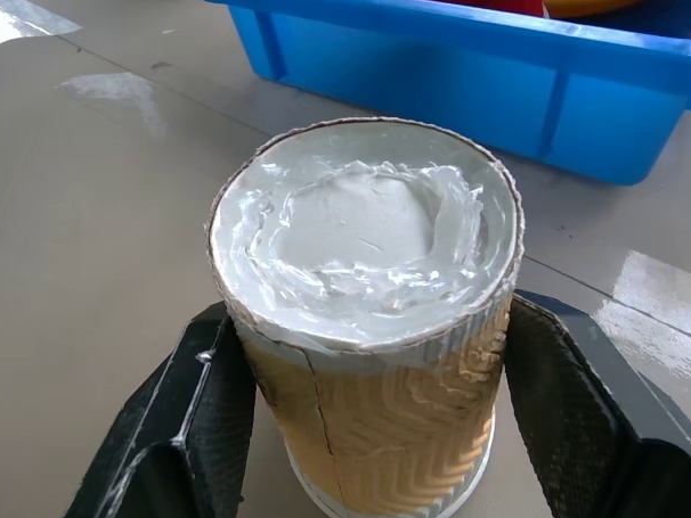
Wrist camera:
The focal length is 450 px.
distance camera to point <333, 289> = 7 centimetres
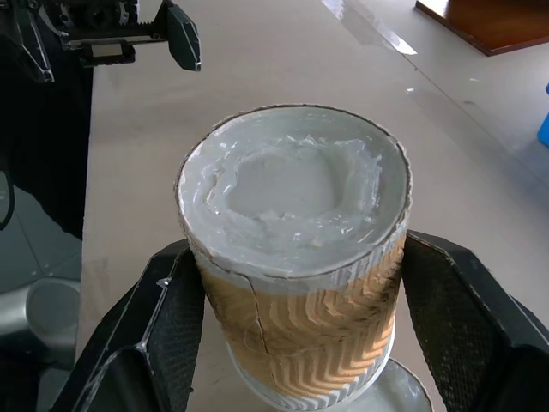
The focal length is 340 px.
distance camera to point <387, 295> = 8 centimetres
